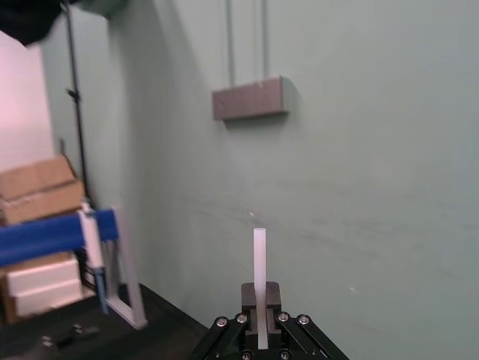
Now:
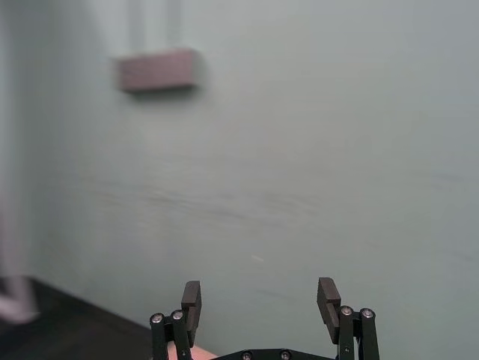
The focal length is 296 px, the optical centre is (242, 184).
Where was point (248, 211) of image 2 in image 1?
[340, 239]
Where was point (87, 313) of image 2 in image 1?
[185, 328]
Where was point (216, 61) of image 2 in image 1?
[306, 87]
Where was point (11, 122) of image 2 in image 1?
[129, 149]
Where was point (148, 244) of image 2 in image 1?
[239, 263]
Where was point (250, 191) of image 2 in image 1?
[342, 218]
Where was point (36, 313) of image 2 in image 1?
[144, 321]
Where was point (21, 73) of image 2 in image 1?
[138, 108]
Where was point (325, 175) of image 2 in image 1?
[431, 205]
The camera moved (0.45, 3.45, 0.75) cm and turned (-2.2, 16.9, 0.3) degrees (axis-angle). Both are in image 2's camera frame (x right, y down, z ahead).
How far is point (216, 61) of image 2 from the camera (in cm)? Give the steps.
Same point in image 1: (306, 87)
Lens distortion: small
Without the rotation = (306, 87) rotated by (2.2, -16.9, -0.3) degrees = (217, 76)
Parallax in y = 76 − 61 = 15 px
Pixels from centre = 76 − 184 = -108 px
Depth = (focal length × move down − pixels from centre × move ahead) ÷ parallax = (296 × 3.45 − (-108) × 0.75) ÷ 15 = (1021.2 − (-81)) ÷ 15 = 1102.2 ÷ 15 = 73.5 cm
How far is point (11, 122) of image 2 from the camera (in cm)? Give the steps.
Same point in image 1: (129, 149)
Lens distortion: small
Without the rotation = (129, 149) rotated by (2.2, -16.9, -0.3) degrees = (11, 131)
Parallax in y = 131 − 122 = 9 px, too small to triangulate
Estimated depth ≈ 117.8 cm
